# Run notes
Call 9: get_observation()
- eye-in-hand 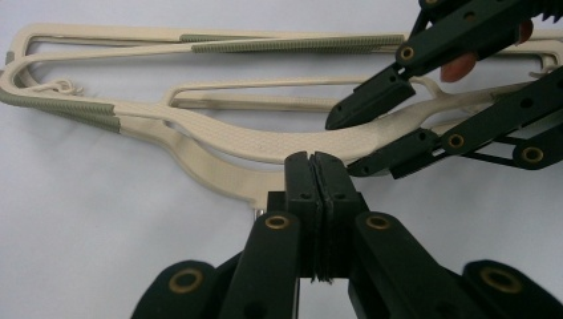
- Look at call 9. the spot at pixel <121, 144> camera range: 0.199 m
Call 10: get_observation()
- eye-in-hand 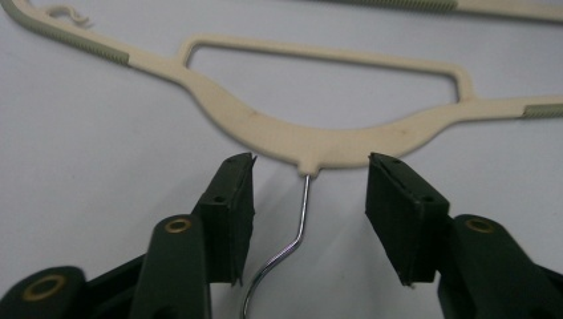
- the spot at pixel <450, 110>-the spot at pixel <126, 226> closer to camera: The spot at pixel <126, 226>
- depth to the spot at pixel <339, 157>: 0.127 m
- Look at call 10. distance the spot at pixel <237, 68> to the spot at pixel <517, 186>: 0.144 m
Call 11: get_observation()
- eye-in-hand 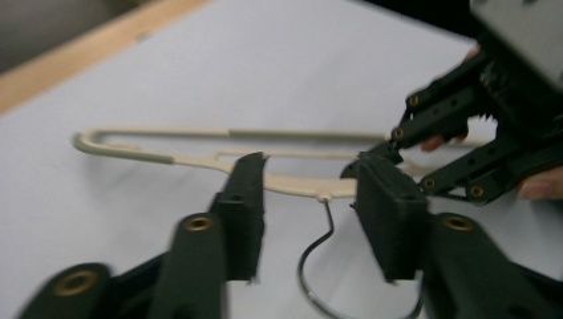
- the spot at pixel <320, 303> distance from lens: 0.202 m
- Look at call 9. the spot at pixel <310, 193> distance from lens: 0.080 m
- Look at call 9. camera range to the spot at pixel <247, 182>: 0.181 m
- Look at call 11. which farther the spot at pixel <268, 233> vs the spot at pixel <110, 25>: The spot at pixel <110, 25>
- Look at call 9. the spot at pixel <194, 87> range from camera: 0.205 m
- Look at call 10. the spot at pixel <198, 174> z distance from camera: 0.126 m
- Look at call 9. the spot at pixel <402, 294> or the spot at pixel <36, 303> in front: The spot at pixel <402, 294>
